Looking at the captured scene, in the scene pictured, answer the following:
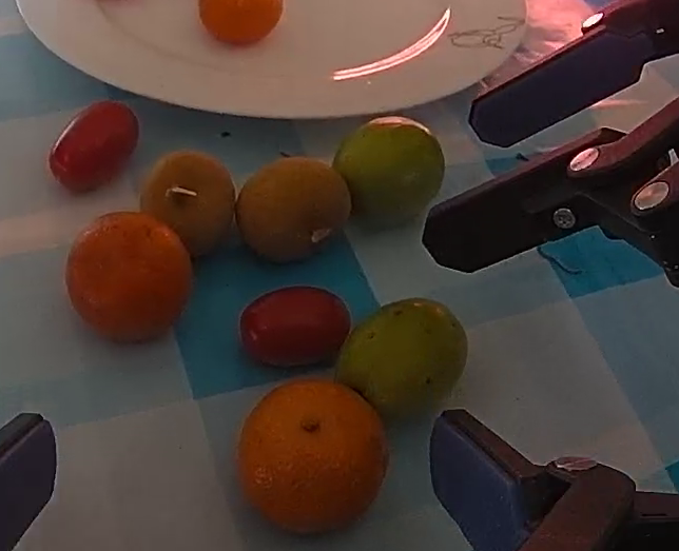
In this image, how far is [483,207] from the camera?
7.04 inches

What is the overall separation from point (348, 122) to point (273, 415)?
124 mm

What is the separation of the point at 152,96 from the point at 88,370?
0.089m

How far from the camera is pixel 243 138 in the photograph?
0.246 metres

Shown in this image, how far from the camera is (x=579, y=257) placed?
0.777ft

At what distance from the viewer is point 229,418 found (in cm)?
18.7

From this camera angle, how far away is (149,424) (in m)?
0.183

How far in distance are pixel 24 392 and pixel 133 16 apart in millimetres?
156

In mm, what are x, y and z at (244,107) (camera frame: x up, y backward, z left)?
(50, -232, 28)

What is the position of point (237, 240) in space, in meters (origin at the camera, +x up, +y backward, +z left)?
(0.010, -0.219, 0.028)

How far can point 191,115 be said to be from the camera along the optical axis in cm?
24.9

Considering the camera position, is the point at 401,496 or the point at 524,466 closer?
the point at 524,466

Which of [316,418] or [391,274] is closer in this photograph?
[316,418]

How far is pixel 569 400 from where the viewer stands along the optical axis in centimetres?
20.5

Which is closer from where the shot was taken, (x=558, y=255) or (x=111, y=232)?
(x=111, y=232)

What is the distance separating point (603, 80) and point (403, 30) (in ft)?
0.335

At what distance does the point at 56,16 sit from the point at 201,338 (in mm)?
139

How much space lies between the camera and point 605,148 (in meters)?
0.156

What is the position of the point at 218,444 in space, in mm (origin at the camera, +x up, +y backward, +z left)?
(-40, -183, 28)

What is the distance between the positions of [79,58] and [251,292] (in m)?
0.102

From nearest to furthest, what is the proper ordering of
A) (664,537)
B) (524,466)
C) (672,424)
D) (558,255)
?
(664,537) → (524,466) → (672,424) → (558,255)

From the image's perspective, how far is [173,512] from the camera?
171mm

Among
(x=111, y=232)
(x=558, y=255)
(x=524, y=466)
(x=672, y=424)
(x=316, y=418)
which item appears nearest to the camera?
(x=524, y=466)
